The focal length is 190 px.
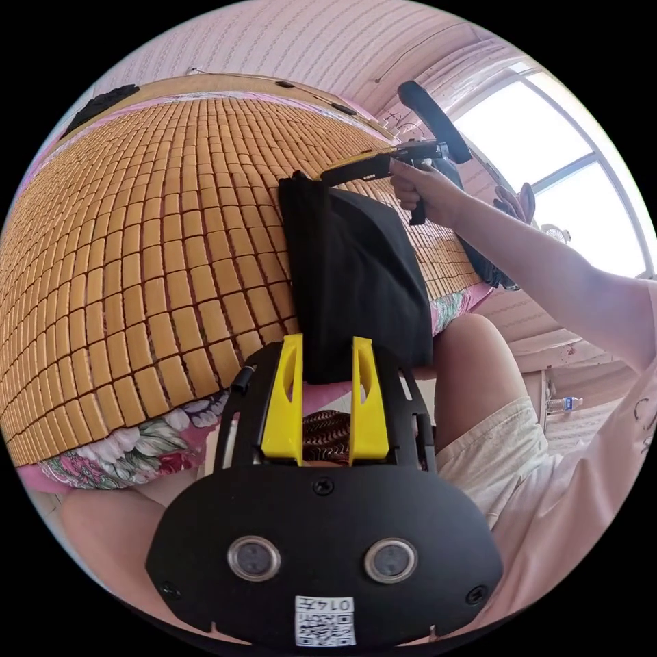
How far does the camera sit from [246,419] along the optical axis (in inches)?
2.67

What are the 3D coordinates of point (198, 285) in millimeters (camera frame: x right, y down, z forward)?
(-109, -42, 134)

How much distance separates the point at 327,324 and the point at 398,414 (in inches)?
3.83

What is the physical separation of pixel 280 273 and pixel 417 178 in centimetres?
22.1

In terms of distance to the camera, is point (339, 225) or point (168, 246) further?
point (339, 225)

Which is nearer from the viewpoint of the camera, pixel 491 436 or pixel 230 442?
pixel 230 442

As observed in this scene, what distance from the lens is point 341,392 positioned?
0.205 m

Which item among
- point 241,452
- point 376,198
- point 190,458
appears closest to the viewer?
point 241,452

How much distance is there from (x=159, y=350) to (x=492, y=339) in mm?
475

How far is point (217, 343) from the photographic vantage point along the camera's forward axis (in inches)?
5.19

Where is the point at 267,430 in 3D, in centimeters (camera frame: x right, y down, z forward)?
(-2.4, 3.6, 6.5)

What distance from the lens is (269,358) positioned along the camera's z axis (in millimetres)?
98

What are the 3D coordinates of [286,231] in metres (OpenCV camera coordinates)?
(-0.048, -0.112, 0.187)

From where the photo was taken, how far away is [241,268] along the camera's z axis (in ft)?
0.510

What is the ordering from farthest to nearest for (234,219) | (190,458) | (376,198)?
(376,198) > (234,219) > (190,458)

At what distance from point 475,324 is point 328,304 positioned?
1.155 feet

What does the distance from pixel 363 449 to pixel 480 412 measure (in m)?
0.278

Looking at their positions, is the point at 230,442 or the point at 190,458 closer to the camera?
the point at 230,442

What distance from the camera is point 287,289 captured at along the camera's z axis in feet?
0.567

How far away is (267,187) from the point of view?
196mm

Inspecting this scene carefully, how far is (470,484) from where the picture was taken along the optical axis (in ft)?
0.496

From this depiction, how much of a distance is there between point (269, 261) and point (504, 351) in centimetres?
40.8

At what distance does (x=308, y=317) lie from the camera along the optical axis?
16.0 cm
